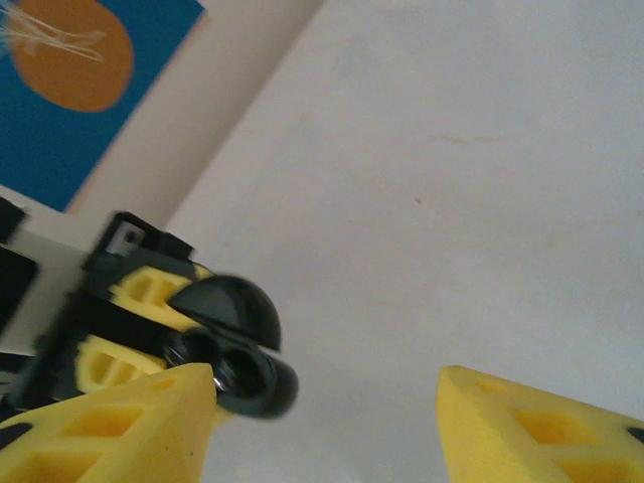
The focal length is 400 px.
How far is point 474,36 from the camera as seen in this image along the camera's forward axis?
40.4 cm

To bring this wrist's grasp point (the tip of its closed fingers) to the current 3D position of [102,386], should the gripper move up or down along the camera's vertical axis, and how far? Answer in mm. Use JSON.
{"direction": "down", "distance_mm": 21}

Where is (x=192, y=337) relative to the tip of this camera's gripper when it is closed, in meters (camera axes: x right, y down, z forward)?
(-0.045, -0.001, 0.041)

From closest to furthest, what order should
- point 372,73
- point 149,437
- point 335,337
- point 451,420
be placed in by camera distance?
point 149,437 < point 451,420 < point 335,337 < point 372,73

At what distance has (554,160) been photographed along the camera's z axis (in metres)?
0.288

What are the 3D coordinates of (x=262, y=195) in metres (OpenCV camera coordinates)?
(-0.076, -0.060, 0.523)

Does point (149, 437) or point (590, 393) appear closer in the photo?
point (149, 437)

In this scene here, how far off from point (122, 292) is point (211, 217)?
0.434 m

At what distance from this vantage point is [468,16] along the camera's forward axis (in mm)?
424

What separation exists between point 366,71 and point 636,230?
0.360 metres

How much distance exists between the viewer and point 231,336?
126 millimetres

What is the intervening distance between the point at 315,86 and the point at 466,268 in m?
0.384

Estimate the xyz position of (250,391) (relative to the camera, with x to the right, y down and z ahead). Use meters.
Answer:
(-0.021, 0.046, 0.119)

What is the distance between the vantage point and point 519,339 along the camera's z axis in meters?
0.249

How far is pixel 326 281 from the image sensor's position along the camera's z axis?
37.9 cm

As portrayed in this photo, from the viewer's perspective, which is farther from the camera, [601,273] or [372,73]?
[372,73]

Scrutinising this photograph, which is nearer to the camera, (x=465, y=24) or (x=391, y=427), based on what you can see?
(x=391, y=427)

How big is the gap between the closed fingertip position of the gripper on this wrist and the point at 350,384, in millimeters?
232

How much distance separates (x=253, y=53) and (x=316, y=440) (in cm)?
66.3

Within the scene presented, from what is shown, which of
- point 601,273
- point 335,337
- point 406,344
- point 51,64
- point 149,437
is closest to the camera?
point 149,437

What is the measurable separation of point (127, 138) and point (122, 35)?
0.155 metres

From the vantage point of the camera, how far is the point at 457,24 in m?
0.430

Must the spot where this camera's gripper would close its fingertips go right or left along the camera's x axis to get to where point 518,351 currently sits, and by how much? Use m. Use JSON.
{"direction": "right", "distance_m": 0.123}

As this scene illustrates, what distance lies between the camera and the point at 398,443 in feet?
0.877

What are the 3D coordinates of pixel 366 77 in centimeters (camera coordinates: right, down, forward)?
(5.8, -20.5, 49.3)

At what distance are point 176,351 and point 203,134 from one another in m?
0.659

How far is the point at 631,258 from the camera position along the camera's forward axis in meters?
0.231
